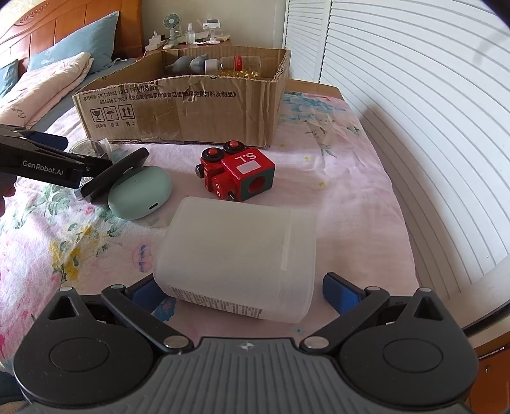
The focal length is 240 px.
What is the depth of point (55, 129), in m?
0.314
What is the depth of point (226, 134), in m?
0.232
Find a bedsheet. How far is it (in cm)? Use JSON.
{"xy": [57, 240], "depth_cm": 16.5}
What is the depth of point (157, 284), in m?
0.108
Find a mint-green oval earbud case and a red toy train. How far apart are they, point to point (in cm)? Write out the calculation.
Mint-green oval earbud case: at (142, 190), depth: about 17.5 cm
Red toy train: at (238, 173), depth: about 17.9 cm
Gap in the image plane: about 7.7 cm
Depth gap = 17.9 - 17.5 = 0.4 cm
Total distance = sqrt(gap in the image plane^2 + depth gap^2) = sqrt(7.7^2 + 0.4^2) = 7.7 cm
